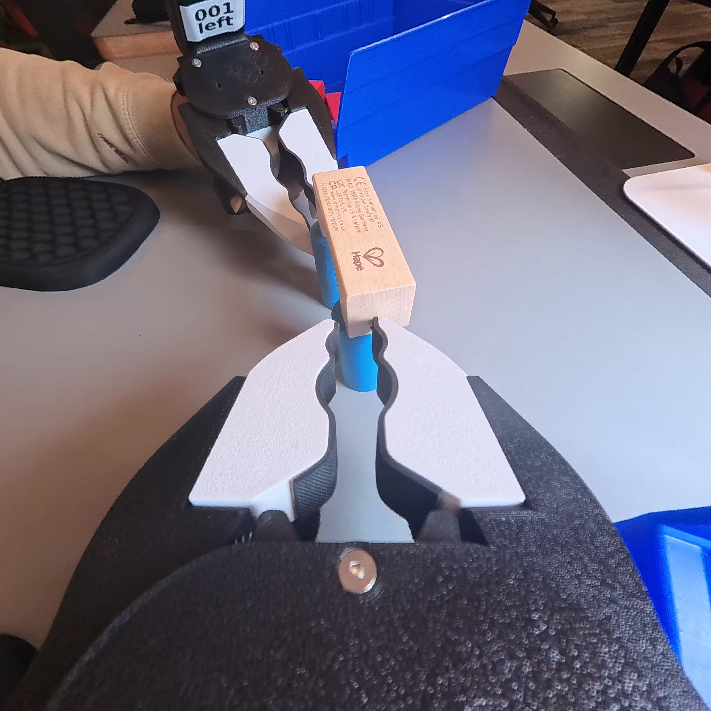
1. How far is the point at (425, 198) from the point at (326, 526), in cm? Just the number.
28.6
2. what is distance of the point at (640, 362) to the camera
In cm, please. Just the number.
20.6
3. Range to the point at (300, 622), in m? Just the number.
0.046
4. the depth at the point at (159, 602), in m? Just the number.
0.048
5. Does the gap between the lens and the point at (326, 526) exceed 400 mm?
No.
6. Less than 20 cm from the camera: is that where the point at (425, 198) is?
No.
